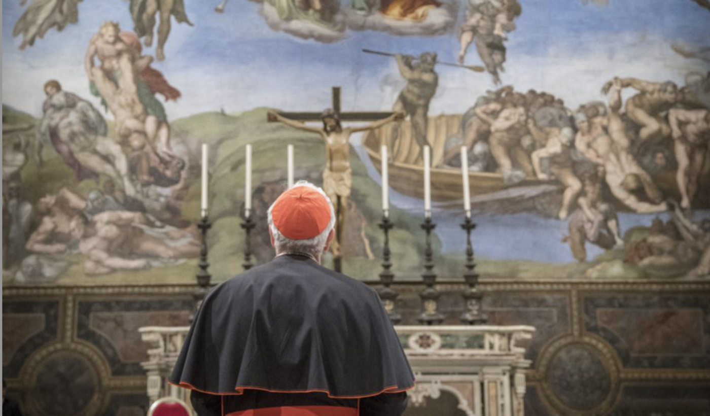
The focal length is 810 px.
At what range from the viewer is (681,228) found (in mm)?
9320

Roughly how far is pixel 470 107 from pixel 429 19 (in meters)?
1.23

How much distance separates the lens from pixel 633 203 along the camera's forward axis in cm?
941

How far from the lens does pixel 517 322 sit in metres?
9.08

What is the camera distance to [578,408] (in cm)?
888

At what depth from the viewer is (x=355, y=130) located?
26.4 ft

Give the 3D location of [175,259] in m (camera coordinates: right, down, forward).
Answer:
(-2.06, 0.59, 9.29)

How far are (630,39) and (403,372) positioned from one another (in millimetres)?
7942

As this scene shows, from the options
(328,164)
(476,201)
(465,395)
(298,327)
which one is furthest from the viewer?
(476,201)

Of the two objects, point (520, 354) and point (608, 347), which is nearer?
point (520, 354)

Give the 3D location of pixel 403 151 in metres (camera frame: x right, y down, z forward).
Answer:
(0.58, -0.67, 9.64)

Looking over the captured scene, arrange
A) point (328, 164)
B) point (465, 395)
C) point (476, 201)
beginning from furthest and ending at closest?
point (476, 201) → point (328, 164) → point (465, 395)

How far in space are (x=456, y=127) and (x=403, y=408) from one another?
22.6 feet

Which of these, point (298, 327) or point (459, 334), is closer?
point (298, 327)

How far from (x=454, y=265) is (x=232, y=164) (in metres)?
2.87

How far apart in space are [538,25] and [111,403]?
6672mm

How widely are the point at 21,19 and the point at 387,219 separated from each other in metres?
5.70

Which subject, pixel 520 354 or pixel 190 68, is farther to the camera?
pixel 190 68

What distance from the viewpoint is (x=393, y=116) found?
8.25 m

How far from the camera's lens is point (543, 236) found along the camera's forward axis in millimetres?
9328

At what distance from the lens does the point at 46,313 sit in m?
9.16

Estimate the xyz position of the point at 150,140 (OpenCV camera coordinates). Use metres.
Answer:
(-2.43, -0.81, 9.62)

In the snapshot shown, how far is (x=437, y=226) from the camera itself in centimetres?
941
